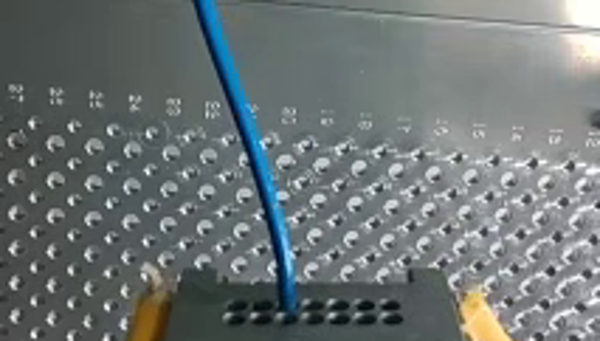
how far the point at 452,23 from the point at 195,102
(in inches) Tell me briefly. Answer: Straight line: 5.3 inches.
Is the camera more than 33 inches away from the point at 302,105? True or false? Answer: false
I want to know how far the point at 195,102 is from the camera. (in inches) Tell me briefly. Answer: Estimated at 17.2 inches.
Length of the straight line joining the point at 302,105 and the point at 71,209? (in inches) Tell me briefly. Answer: Roughly 5.3 inches.
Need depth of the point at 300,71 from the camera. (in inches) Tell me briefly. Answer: Maybe 17.1 inches.
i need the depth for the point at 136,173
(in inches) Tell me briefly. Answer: Roughly 17.6 inches.
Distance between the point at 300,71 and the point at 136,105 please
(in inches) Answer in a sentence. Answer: It comes to 3.4 inches.
